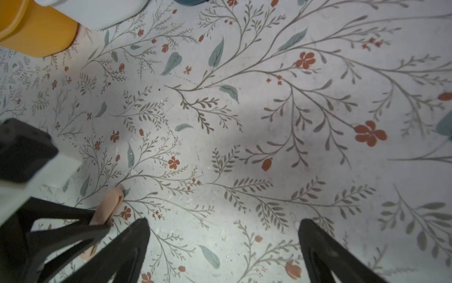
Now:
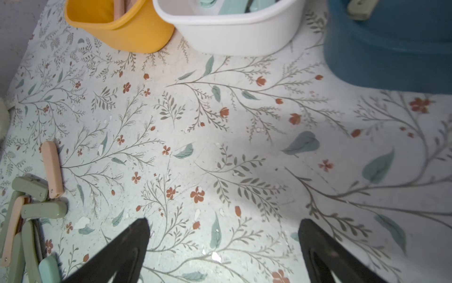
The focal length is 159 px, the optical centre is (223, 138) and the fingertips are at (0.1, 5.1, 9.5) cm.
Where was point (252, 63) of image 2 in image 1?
[133, 22]
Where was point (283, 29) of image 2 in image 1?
out of view
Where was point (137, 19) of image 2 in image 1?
[30, 19]
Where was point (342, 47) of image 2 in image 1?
out of view
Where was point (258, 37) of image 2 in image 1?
out of view
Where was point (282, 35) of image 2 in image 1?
out of view
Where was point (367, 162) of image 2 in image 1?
[210, 54]
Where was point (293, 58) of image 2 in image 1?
[157, 5]
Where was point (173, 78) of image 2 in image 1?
[85, 60]
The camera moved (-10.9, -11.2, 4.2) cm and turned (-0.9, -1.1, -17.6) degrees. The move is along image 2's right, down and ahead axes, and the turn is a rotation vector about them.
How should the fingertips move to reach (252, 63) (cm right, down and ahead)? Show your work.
In image 1: (133, 22)
Lens distortion: small
Corrected for the turn = (133, 22) rotated by (0.9, 1.1, 17.6) degrees = (175, -2)
Disparity in x = 175 - 252 = -77 px
Pixels from centre = 175 - 223 = -48 px
Depth = (focal length × move right - pixels from centre × move ahead) / disparity = (159 × (-10.9) - (-48) × 4.2) / (-77) = (-1733.1 - (-201.6)) / (-77) = -1531.5 / (-77) = 19.9 cm
Right of the camera ≈ 3.6 cm
Down from the camera ≈ -8.8 cm
Offset = (right, down, depth) - fingertips = (3.6, -8.8, 19.9) - (0.1, 5.1, 9.5) = (3.5, -13.9, 10.4) cm
Between the fingers? no
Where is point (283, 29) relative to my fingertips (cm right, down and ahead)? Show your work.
In image 1: out of view, so can't triangulate
Depth by eye ≈ 15.0 cm
Right of the camera ≈ 5.7 cm
Down from the camera ≈ -9.6 cm
Offset = (right, down, depth) - fingertips = (5.7, -9.6, 15.0) - (0.1, 5.1, 9.5) = (5.6, -14.7, 5.5) cm
Between the fingers? no
